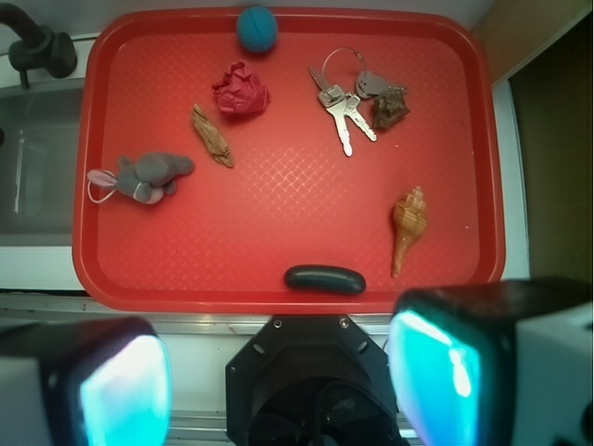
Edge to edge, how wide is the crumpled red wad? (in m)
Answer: I'd say 0.046 metres.
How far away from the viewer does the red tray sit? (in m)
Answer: Somewhere near 0.288 metres.
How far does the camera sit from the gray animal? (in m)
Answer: I'd estimate 0.261 metres.
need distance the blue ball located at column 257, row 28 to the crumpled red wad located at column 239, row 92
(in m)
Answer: Estimated: 0.072 metres.
